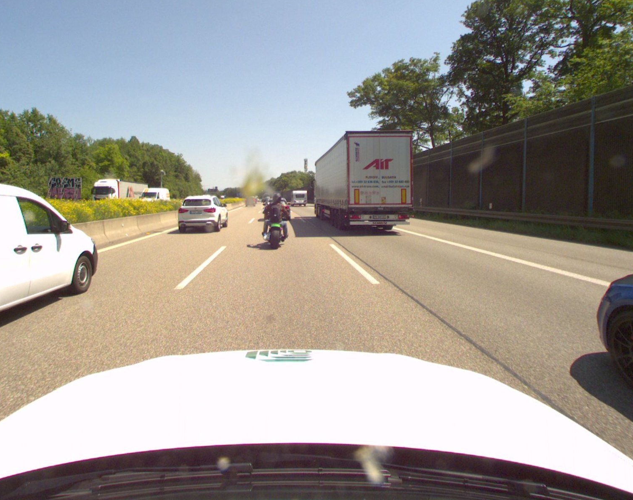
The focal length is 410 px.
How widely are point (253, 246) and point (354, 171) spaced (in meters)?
5.26

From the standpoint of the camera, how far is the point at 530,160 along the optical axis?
19.4 metres

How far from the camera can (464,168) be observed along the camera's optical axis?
2584 centimetres

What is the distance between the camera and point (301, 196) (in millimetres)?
65492

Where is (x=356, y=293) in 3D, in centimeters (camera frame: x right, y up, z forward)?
(57, -63, 654)

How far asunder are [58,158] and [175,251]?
221 feet

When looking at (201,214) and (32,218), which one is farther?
(201,214)

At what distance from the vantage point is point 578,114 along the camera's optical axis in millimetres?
16407

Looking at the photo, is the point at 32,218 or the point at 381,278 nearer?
the point at 32,218

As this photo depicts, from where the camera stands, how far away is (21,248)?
477 cm

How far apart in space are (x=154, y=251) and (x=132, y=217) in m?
5.90

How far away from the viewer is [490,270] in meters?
8.68

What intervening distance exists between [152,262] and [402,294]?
614 centimetres

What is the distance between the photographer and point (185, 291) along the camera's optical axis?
6698 millimetres

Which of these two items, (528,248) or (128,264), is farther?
(528,248)

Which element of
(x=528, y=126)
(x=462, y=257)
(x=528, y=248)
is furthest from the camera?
(x=528, y=126)

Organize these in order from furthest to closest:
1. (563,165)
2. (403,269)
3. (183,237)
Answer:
(563,165), (183,237), (403,269)

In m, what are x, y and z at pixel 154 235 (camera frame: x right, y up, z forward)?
(-6.94, 0.60, 16.81)

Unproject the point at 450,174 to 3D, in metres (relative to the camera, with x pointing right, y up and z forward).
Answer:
(8.75, 5.01, 27.81)

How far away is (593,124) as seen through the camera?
15743 millimetres

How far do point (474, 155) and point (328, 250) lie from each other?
54.1 ft

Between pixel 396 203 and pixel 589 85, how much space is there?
2520 cm

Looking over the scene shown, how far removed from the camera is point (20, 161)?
5572 centimetres
